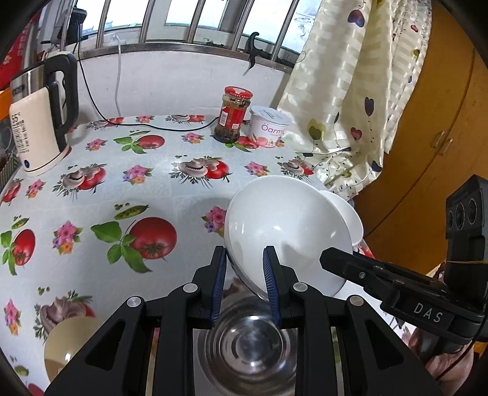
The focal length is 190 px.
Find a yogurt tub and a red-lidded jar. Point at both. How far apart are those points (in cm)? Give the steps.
Yogurt tub: at (268, 126), depth ≈ 43.6 cm
Red-lidded jar: at (233, 114), depth ≈ 38.9 cm
Difference in the image plane ≈ 8.6 cm
Depth difference = 43.6 - 38.9 = 4.7 cm
Distance = √(difference in the image plane² + depth difference²) = √(8.6² + 4.7²) = 9.8 cm
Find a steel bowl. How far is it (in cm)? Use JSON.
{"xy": [247, 344], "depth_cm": 17.1}
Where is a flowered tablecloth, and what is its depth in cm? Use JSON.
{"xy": [91, 198], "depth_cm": 23.4}
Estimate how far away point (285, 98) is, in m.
0.544
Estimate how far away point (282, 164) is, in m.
0.453
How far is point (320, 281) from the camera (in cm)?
14.1
